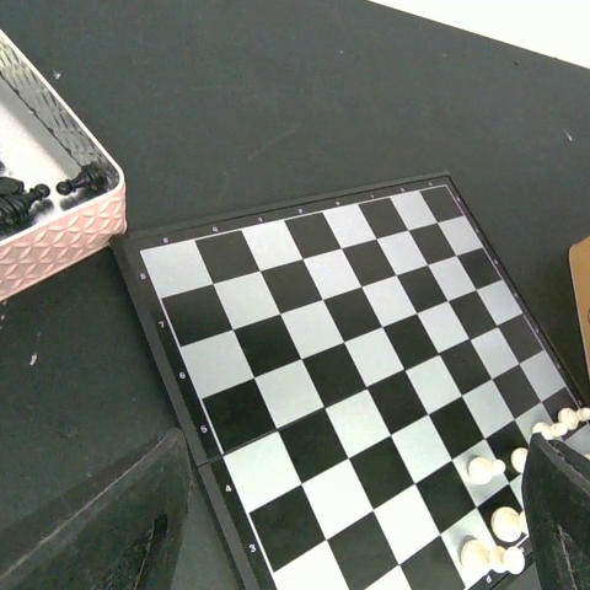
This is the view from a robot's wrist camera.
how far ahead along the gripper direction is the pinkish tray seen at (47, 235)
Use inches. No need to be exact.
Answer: 6 in
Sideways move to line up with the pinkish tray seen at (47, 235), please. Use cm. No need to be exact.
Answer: 16 cm left
